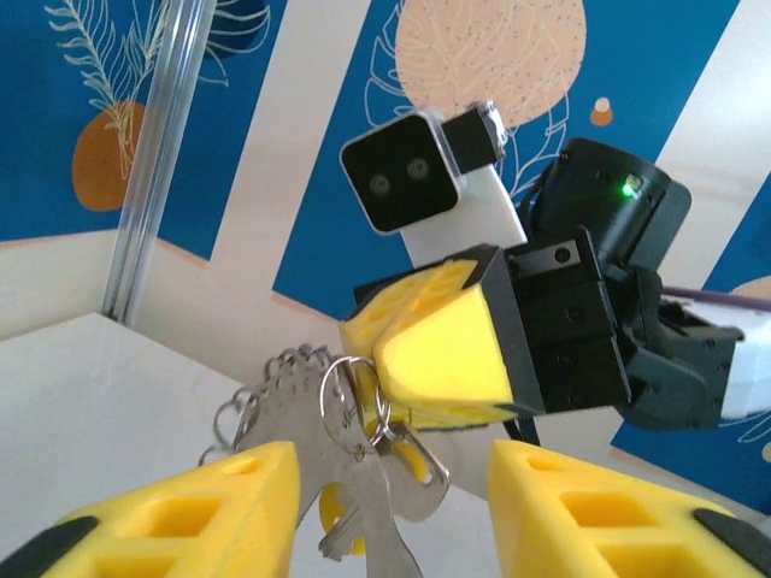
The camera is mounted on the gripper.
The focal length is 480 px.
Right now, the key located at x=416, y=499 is four centimetres from the gripper tips.
